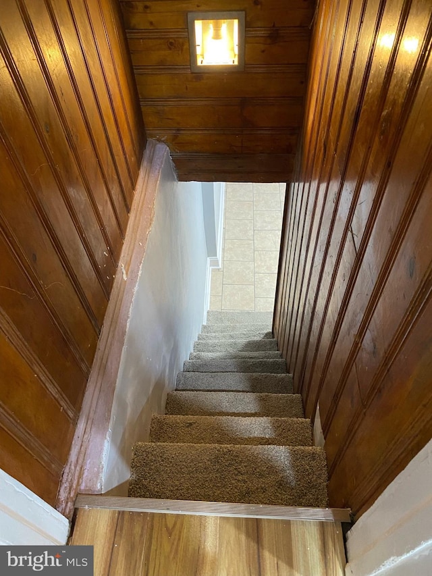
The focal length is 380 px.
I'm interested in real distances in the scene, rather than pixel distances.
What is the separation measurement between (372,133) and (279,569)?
1.10 metres

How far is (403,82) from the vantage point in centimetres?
70

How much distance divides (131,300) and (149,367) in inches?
16.6

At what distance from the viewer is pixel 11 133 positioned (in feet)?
2.84

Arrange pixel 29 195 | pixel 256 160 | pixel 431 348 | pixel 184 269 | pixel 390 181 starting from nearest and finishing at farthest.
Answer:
pixel 431 348 < pixel 390 181 < pixel 29 195 < pixel 256 160 < pixel 184 269

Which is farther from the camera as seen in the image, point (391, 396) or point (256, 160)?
point (256, 160)

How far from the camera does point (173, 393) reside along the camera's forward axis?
86.0 inches

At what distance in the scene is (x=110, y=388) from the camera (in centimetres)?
133

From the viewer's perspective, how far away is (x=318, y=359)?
58.0 inches

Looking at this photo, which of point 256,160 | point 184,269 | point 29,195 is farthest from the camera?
point 184,269

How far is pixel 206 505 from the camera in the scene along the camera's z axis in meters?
1.07

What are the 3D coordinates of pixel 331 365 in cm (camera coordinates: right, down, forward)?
(38, 26, 127)

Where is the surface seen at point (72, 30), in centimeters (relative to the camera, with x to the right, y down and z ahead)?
(-42, -76, 114)

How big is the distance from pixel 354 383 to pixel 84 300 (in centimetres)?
85

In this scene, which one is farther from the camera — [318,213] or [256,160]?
[256,160]

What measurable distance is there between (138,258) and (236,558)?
1146 millimetres

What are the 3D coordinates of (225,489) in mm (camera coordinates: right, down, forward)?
(32, 654, 1251)

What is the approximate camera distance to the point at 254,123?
1.97 metres

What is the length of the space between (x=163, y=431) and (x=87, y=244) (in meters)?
0.93

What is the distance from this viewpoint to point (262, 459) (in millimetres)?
1319

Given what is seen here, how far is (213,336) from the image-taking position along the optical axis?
3.94 m

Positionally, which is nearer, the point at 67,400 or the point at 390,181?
the point at 390,181

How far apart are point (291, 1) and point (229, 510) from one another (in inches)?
70.8
